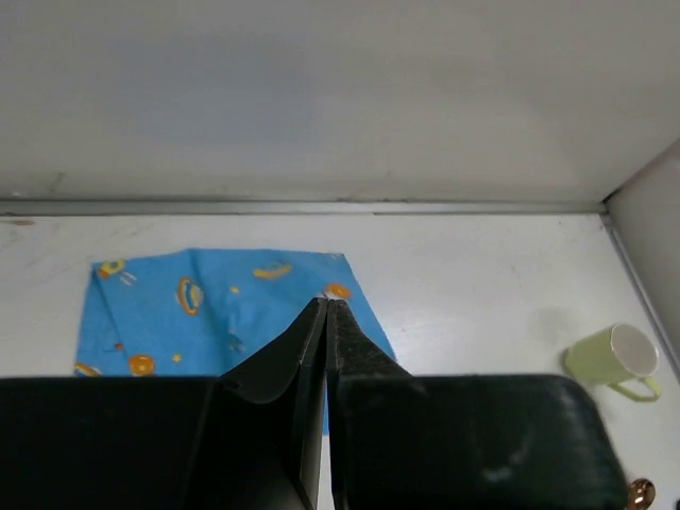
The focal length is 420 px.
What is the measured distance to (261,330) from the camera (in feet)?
1.923

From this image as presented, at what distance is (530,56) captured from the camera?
0.517 metres

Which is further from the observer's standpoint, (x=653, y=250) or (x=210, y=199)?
(x=653, y=250)

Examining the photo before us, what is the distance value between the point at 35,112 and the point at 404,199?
0.551 meters

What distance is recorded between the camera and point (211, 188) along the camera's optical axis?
637 millimetres

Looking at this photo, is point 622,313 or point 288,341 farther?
point 622,313

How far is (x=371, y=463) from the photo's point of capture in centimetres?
3.0

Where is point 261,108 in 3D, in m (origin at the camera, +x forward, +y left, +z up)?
(0.514, 0.101, 0.189)

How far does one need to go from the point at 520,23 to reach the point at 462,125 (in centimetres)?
16.1

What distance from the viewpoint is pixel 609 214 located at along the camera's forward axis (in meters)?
0.909

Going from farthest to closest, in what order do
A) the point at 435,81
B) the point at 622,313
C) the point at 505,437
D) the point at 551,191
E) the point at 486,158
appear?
the point at 551,191
the point at 622,313
the point at 486,158
the point at 435,81
the point at 505,437

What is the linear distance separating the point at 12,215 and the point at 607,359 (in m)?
0.869

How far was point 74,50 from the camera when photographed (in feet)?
1.324

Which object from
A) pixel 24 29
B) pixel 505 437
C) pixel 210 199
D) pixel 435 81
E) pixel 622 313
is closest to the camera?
pixel 505 437

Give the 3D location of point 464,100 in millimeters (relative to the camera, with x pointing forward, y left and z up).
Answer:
(565, -166, 219)

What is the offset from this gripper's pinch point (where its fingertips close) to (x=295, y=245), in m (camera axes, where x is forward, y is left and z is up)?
(0.513, 0.069, 0.040)

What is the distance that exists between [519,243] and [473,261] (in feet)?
0.384

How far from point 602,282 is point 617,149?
0.249 m

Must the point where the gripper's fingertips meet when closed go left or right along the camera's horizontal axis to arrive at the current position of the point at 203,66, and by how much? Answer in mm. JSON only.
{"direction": "left", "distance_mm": 145}

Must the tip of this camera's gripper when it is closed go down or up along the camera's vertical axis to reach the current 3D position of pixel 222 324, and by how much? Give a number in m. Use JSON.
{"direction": "down", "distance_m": 0.071}

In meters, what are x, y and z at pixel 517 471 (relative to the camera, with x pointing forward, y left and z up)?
(0.030, -0.013, -0.015)

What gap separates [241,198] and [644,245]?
79.9cm

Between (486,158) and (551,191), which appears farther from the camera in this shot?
(551,191)

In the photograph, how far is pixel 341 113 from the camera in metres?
0.546

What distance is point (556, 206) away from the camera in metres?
0.862

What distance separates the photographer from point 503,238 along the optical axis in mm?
782

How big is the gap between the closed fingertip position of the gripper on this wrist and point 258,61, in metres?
0.394
